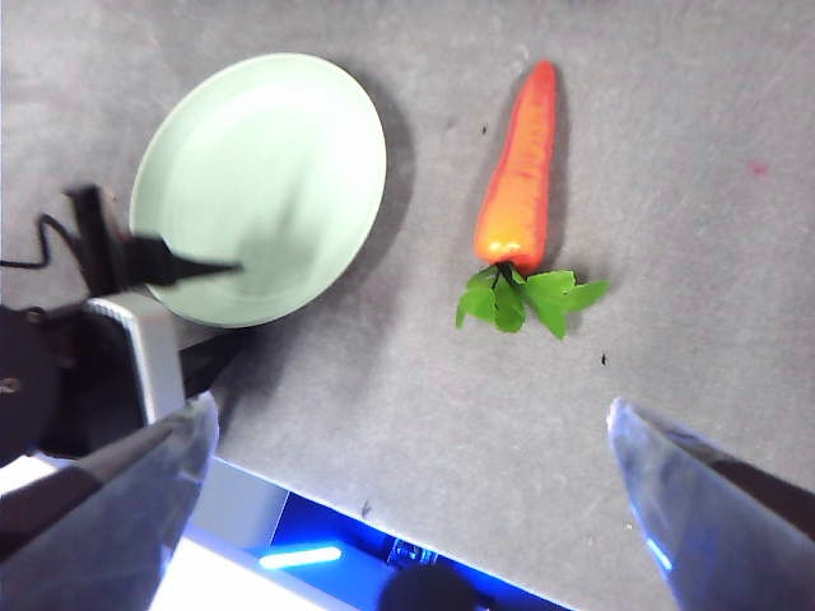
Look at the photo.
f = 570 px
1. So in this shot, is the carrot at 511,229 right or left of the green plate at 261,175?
right
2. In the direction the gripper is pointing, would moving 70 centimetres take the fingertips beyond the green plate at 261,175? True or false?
true
